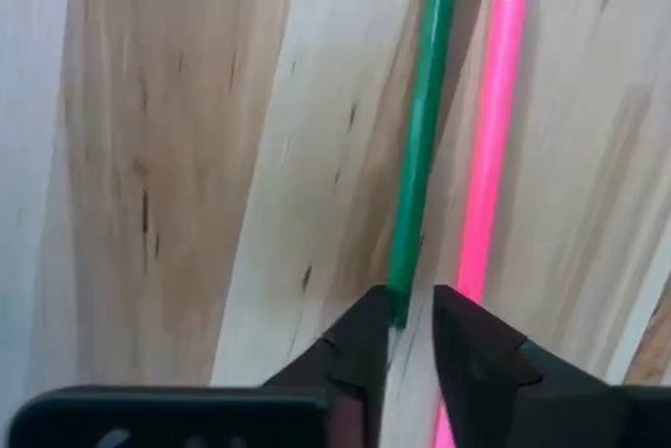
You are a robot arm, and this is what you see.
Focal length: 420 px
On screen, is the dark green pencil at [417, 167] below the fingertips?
no
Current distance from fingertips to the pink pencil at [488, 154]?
4.4 centimetres
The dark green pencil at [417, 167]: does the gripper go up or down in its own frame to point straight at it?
up
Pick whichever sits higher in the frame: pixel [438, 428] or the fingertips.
the fingertips
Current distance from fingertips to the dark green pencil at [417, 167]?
3.6 centimetres
